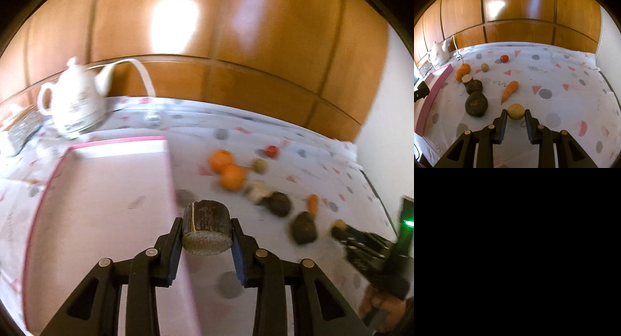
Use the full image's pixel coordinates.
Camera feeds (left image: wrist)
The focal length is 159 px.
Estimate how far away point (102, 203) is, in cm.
17.6
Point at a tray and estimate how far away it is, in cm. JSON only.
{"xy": [103, 196], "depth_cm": 18.3}
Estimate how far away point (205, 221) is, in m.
0.098
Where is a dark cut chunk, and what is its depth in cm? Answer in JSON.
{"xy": [207, 227], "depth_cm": 9.5}
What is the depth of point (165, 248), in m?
0.080
